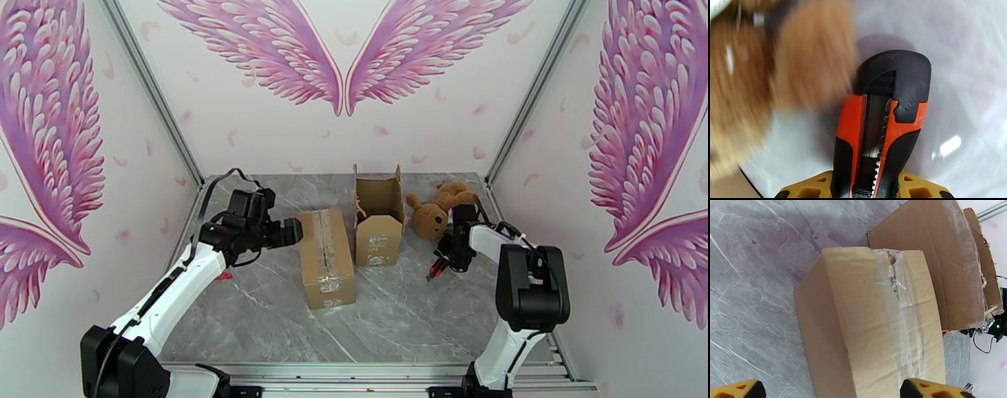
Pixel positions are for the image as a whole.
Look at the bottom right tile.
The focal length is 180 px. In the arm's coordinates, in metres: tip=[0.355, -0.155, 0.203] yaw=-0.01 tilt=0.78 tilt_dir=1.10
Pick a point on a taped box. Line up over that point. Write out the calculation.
Taped box: at (872, 330)
Where the gripper would land: (785, 355)
Gap right in the picture: about 0.048 m
Gap up in the picture: about 0.036 m
Picture right, in the arm's axes = (cos(yaw), sin(yaw)) = (cos(-0.01), sin(-0.01)) = (1.000, -0.010)
Picture up, in the arm's axes = (-sin(yaw), cos(yaw)) = (0.010, 1.000)
Move = gap right * picture right + gap up * picture up = 0.048 * (1.000, -0.010) + 0.036 * (0.010, 1.000) = (0.048, 0.036) m
Goal = tip + move = (0.355, -0.155) + (0.048, 0.036) = (0.403, -0.119) m
Distance to move = sqrt(0.048^2 + 0.036^2) = 0.060 m
Lined up before moving (within 0.02 m)? 0.060 >= 0.02, so no
